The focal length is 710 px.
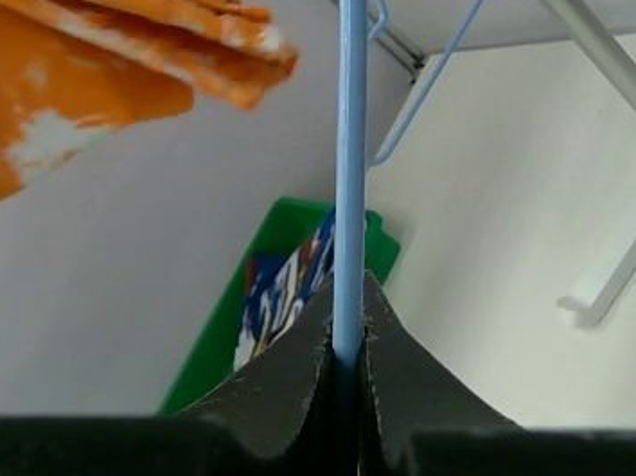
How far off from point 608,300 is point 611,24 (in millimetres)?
359

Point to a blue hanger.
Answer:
(349, 108)

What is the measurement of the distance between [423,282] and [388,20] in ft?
1.42

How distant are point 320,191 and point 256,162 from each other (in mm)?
113

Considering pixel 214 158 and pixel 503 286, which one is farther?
pixel 214 158

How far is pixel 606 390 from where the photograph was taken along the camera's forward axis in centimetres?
55.2

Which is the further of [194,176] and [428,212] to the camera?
[194,176]

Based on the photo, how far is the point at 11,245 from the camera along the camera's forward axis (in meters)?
0.83

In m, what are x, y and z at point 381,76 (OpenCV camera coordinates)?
(0.097, -0.246, 1.054)

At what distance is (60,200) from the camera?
0.85 metres

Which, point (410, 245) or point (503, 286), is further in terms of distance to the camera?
point (410, 245)

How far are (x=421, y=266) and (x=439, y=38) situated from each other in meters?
0.38

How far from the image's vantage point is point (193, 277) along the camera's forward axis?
954 mm

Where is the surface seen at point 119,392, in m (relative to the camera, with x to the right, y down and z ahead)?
(-0.251, 0.195, 0.926)

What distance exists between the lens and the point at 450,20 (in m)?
0.92

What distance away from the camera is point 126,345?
0.92 m

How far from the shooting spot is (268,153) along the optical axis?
3.226ft

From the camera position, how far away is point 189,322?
3.152 ft
